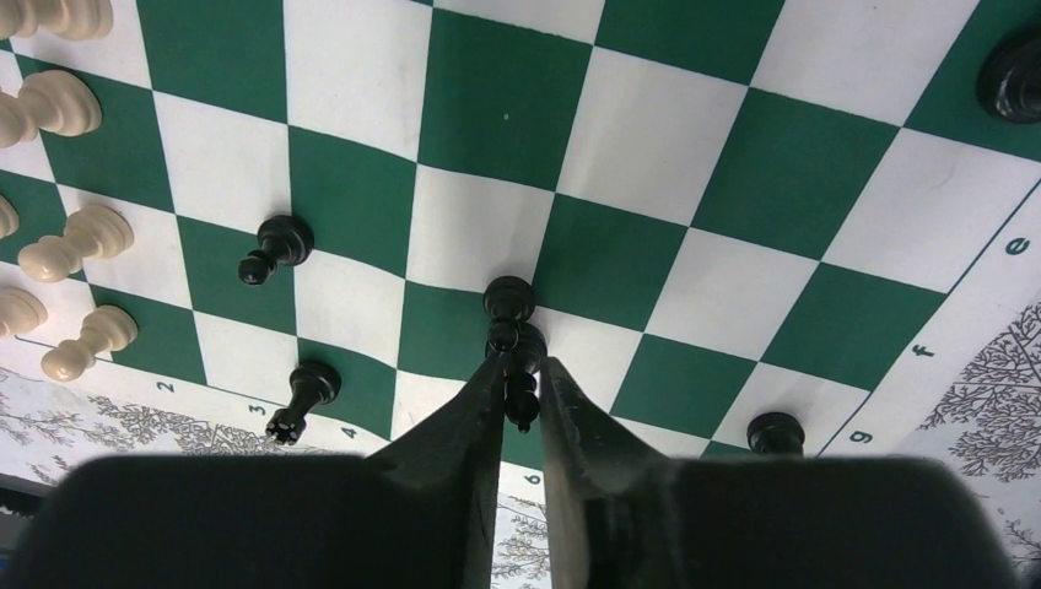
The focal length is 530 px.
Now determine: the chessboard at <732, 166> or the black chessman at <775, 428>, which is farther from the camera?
The black chessman
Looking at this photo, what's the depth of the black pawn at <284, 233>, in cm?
15.3 cm
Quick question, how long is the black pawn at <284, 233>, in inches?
0.9 in
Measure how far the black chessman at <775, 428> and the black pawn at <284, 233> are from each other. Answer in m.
0.164 m
